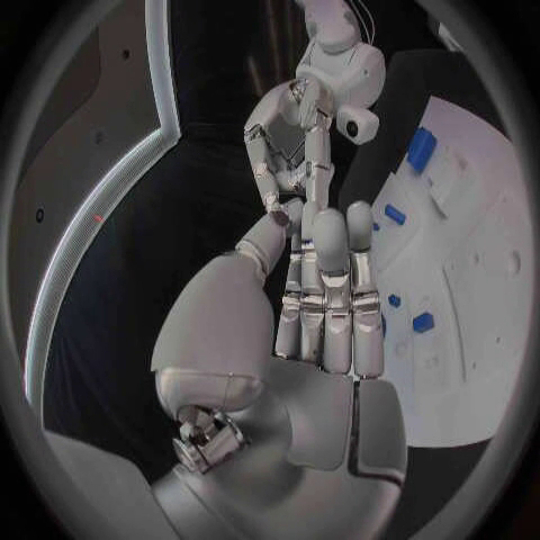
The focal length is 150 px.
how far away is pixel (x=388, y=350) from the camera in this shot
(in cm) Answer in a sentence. Pixel (x=388, y=350) appears at a camera distance of 19 centimeters.
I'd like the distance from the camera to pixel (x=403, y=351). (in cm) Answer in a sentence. The range from the camera to pixel (x=403, y=351) is 16 centimeters.
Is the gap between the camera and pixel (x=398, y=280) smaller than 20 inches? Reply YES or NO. YES
